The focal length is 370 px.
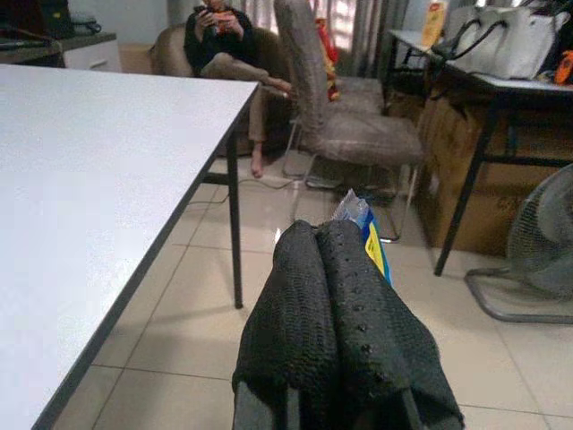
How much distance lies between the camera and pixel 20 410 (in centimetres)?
20.2

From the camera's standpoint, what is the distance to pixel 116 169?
0.455 meters

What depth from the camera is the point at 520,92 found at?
955 millimetres

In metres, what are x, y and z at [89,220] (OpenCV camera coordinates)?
(-0.201, 0.004, 0.360)

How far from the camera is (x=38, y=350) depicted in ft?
0.767

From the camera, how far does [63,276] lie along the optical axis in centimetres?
29.3

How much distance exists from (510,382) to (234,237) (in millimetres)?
892

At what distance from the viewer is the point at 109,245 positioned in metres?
0.330

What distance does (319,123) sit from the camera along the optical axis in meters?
1.370

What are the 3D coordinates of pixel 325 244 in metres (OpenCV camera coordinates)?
(0.008, 0.006, 0.085)

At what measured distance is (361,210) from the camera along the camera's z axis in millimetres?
116

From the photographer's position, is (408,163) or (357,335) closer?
(357,335)

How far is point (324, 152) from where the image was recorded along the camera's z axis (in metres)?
1.361

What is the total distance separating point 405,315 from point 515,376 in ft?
4.135

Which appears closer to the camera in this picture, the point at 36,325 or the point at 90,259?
the point at 36,325

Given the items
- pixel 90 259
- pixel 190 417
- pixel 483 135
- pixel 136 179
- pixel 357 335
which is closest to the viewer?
pixel 357 335

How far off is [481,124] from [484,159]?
6.27 inches

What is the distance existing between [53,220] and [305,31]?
3.552ft

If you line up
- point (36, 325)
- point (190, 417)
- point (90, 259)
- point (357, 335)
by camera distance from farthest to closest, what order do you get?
point (190, 417) → point (90, 259) → point (36, 325) → point (357, 335)

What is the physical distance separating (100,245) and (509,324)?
4.312 feet

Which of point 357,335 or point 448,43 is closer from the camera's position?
point 357,335

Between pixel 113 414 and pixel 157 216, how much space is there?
0.781 metres

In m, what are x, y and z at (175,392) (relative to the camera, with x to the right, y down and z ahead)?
(-0.303, 0.462, 0.952)
